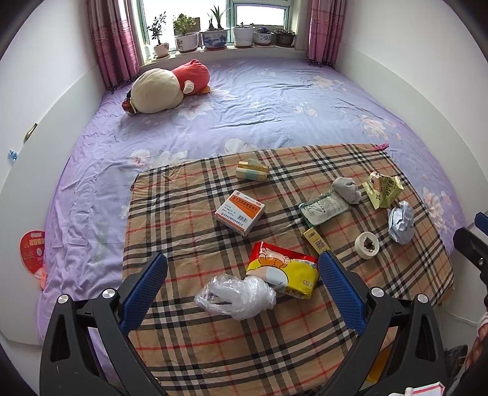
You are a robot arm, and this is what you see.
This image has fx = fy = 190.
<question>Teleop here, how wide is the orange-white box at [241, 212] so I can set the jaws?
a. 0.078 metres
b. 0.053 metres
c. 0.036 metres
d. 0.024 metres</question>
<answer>b</answer>
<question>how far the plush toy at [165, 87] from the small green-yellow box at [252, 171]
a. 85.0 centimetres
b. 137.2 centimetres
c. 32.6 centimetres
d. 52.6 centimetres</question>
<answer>a</answer>
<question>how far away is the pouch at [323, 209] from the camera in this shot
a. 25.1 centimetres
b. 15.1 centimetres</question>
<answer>a</answer>
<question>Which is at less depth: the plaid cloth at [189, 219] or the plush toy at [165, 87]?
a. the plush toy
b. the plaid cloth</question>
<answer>b</answer>
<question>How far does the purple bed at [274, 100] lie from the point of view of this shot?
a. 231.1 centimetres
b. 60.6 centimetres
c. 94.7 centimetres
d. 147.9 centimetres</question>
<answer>c</answer>
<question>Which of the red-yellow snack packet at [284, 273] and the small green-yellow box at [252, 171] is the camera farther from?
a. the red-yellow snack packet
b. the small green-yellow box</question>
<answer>b</answer>
